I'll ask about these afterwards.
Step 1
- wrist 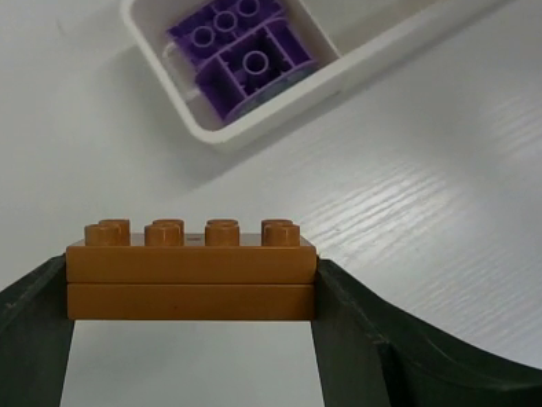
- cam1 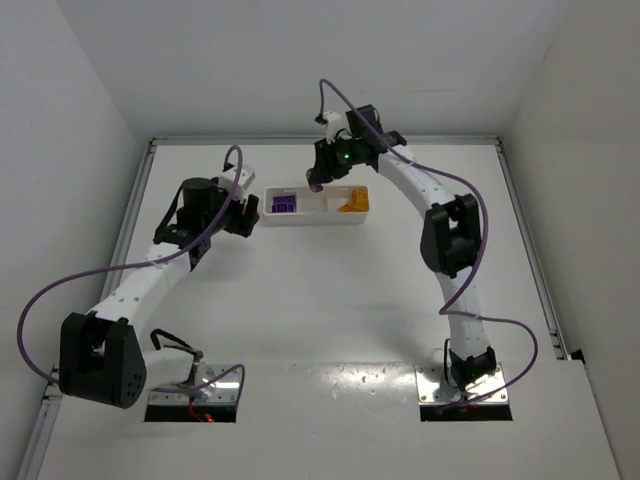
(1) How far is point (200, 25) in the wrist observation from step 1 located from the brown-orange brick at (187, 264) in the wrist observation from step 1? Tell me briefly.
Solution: Around 221 millimeters, point to point.
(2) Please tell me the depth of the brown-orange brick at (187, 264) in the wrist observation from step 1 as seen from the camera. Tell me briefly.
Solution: Approximately 134 millimeters.
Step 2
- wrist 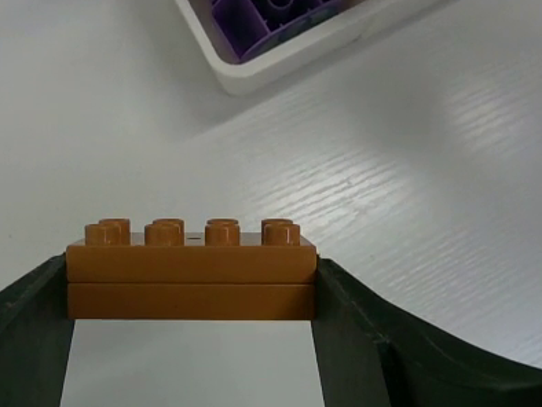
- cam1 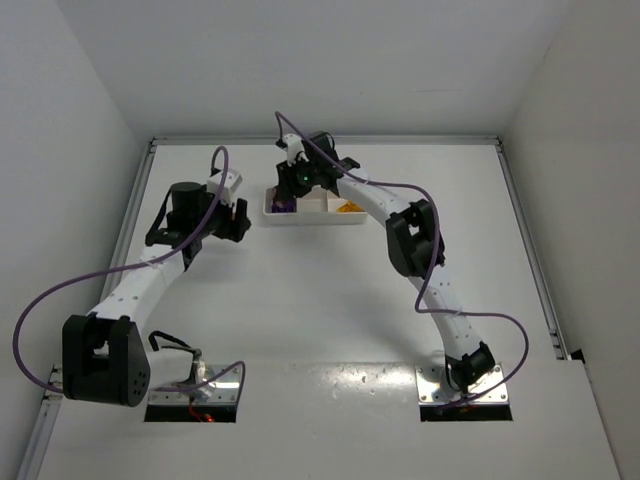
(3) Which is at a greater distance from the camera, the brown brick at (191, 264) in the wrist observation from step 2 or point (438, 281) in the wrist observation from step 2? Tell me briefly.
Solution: Point (438, 281) in the wrist observation from step 2.
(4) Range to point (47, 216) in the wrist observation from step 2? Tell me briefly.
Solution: Close to 284 millimeters.
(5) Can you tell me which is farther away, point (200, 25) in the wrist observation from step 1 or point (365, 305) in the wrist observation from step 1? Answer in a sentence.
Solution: It's point (200, 25) in the wrist observation from step 1.
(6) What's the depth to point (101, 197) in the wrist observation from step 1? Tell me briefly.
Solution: 317 millimeters or so.
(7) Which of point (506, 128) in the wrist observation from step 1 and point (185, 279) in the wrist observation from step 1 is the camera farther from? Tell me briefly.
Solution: Point (506, 128) in the wrist observation from step 1, I'd say.
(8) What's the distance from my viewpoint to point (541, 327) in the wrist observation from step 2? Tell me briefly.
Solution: Roughly 305 millimeters.
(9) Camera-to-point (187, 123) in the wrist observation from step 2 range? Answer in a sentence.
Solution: That's 299 millimeters.
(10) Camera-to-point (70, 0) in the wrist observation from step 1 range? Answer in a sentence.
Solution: I'd say 340 millimeters.
